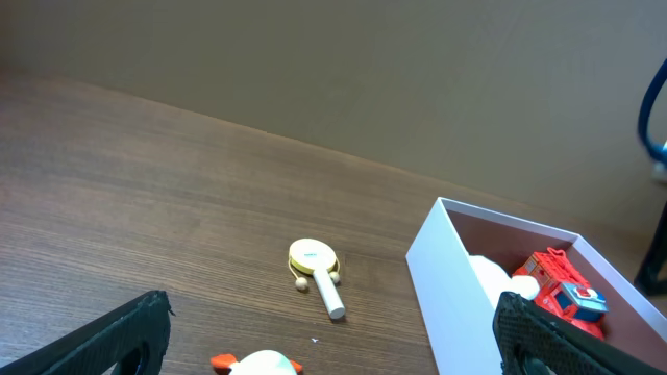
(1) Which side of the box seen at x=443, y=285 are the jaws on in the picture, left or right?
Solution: Left
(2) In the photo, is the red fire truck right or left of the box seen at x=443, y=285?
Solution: Right
